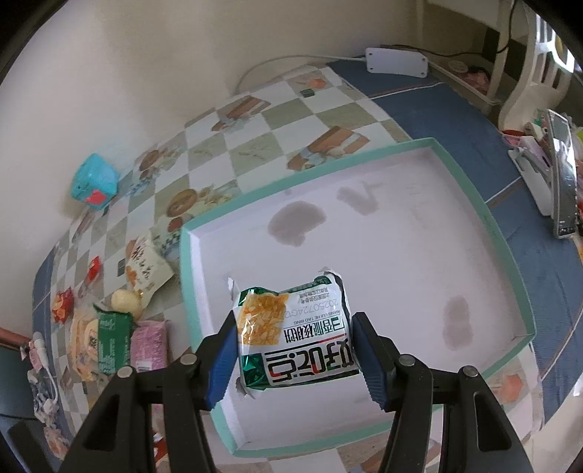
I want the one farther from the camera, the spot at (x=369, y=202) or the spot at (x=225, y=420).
The spot at (x=369, y=202)
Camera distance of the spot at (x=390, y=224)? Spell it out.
Eight inches
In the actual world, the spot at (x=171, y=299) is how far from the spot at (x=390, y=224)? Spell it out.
Ten inches
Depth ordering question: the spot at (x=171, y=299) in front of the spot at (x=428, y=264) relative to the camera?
No
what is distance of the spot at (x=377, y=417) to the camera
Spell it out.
Five inches
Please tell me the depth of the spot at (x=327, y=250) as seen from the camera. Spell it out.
Eight inches
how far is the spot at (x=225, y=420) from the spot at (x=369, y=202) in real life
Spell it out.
Ten inches
